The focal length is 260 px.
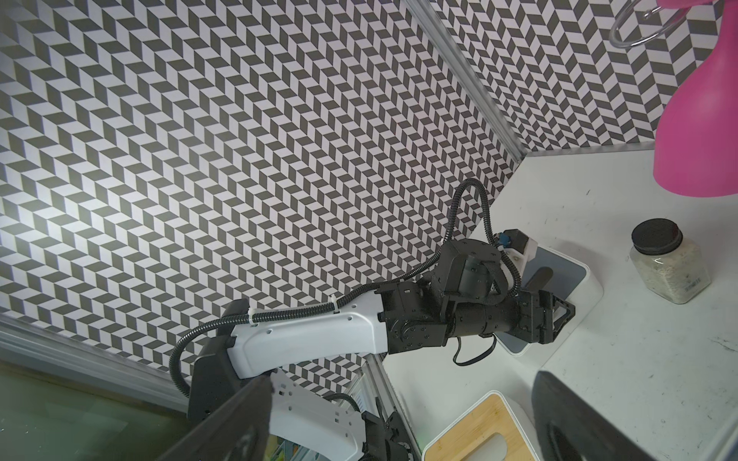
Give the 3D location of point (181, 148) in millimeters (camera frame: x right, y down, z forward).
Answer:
(-408, -170, 521)

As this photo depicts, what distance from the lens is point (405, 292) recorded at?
0.333m

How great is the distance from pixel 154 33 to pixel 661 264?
84.3cm

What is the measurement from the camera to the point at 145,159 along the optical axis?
1.664ft

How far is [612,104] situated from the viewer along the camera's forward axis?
49.3 cm

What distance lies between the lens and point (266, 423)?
0.090m

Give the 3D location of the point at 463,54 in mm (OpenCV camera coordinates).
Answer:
(199, -420, 632)

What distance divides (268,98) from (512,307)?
590mm

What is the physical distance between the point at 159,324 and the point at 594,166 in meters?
1.031

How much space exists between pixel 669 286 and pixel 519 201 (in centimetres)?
38.4

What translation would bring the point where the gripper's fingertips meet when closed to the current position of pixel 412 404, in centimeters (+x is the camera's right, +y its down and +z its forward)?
(6.3, 30.1, 48.9)

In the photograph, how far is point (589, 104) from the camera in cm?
52.2

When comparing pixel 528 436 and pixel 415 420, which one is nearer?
pixel 528 436

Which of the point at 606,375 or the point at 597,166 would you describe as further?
the point at 597,166

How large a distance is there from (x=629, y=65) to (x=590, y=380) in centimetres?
47.4

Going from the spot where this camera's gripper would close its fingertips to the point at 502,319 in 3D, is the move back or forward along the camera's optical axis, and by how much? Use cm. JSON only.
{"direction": "forward", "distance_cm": 25.9}

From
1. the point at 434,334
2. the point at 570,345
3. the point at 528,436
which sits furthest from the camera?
the point at 570,345

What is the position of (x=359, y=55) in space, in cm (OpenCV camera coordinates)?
(-5.3, -38.6, 58.3)

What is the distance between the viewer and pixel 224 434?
6.8 cm

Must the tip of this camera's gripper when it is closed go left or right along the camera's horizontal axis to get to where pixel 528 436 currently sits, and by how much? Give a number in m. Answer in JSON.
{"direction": "right", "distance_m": 0.196}

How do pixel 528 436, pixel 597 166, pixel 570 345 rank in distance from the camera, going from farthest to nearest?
pixel 597 166 > pixel 570 345 > pixel 528 436

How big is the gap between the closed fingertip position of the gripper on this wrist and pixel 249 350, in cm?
26.9

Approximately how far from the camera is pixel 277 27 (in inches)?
20.44

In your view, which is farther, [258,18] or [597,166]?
[597,166]

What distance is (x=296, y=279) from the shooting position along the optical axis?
0.678 meters

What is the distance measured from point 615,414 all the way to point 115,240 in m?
0.886

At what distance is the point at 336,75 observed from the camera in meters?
0.578
